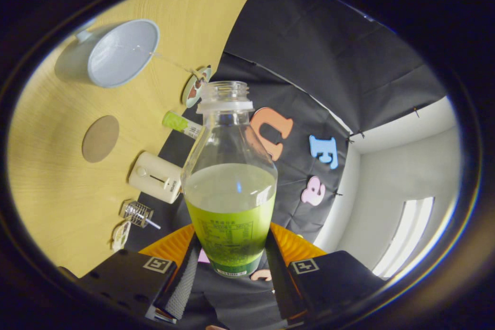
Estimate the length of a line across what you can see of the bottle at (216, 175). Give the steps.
Real size ≈ 5.5 cm
Opposite edges: (182, 170), (276, 186)
Apparent size = sqrt((276 - 182)^2 + (186 - 170)^2) = 95 px
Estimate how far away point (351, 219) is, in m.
1.386
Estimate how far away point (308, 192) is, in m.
0.994
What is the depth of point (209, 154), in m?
0.081
